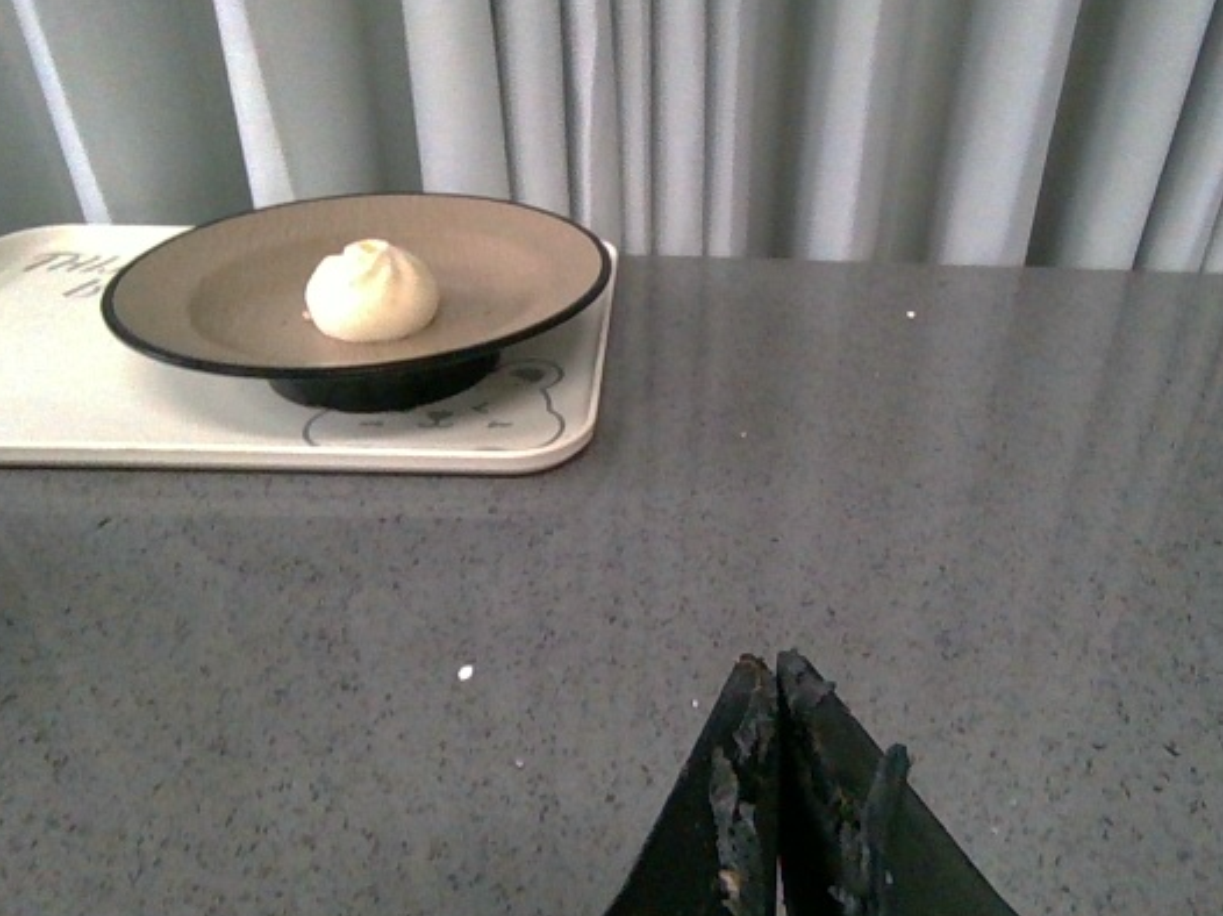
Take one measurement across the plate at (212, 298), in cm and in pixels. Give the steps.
True size ≈ 21.5 cm
Edge pixels: (103, 301), (591, 301)
Size in the image = 591 − 103 = 488 px
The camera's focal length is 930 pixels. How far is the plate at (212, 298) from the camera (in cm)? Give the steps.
Depth = focal length × true size ÷ size in the image = 930 × 21.5 ÷ 488 = 41.0 cm
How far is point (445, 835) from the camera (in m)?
0.238
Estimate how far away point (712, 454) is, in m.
0.406
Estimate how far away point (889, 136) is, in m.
0.592
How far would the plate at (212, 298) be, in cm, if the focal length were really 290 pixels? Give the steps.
Depth = focal length × true size ÷ size in the image = 290 × 21.5 ÷ 488 = 12.8 cm
